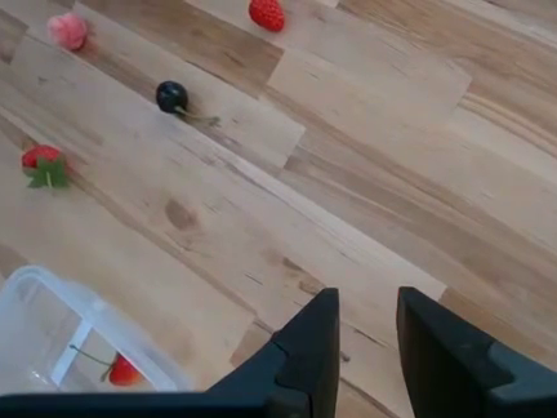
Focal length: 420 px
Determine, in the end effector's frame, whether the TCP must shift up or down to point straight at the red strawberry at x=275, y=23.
You'd move up.

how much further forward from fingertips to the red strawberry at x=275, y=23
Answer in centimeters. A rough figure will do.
Looks like 26 cm.

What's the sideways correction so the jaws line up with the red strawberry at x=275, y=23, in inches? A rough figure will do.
That's 2 in left.

